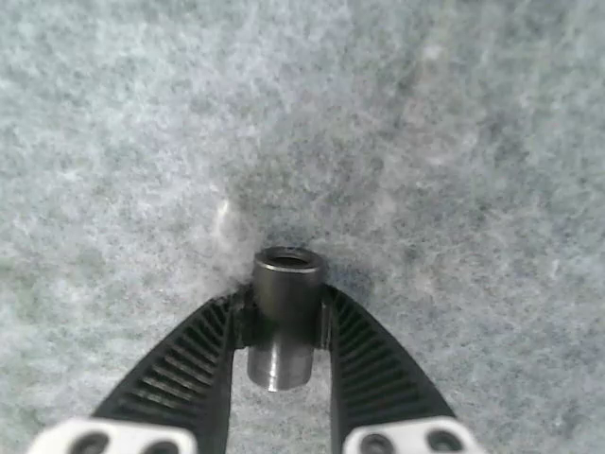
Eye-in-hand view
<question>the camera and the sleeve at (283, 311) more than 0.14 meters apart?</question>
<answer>no</answer>
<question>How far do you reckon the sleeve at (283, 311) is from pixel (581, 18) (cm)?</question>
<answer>9.8 centimeters</answer>
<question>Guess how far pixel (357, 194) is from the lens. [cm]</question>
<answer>11.1 centimeters</answer>
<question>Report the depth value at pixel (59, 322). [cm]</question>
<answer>12.5 centimeters</answer>
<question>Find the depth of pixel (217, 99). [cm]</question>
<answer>10.5 centimeters</answer>
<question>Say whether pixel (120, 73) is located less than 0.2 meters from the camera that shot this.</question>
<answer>yes</answer>
